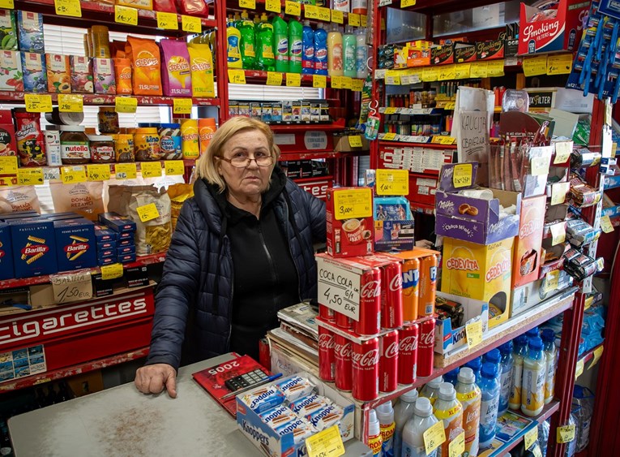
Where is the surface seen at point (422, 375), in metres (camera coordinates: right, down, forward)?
(0.34, 0.44, 1.44)

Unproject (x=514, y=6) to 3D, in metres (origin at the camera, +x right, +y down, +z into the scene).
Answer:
(1.53, -1.66, 3.61)

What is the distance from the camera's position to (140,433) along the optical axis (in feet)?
4.33

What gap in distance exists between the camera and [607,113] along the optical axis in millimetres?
2365

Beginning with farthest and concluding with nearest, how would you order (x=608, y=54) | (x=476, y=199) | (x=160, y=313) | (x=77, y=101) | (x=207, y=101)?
(x=207, y=101)
(x=77, y=101)
(x=608, y=54)
(x=160, y=313)
(x=476, y=199)

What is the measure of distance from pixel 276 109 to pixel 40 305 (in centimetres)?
237

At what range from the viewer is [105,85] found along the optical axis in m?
2.84

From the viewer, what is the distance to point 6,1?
249 centimetres

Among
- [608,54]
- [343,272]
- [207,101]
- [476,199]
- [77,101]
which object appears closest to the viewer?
[343,272]

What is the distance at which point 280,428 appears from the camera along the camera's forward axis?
1173mm

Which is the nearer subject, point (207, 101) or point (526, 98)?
point (526, 98)

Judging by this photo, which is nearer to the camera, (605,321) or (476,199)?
(476,199)

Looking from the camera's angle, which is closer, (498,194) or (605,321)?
(498,194)

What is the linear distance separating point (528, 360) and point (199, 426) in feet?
4.60

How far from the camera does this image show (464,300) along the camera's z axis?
1.65 m

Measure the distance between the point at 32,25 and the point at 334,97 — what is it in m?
3.01

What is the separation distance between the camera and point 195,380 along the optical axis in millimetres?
1586

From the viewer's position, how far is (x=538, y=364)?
201 centimetres

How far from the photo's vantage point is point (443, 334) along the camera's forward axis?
4.90ft

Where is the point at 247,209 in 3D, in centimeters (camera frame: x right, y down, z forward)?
(-29, -9, 226)

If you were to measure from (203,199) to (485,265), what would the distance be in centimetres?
121

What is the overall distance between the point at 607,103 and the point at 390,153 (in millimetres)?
1828

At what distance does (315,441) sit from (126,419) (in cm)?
57
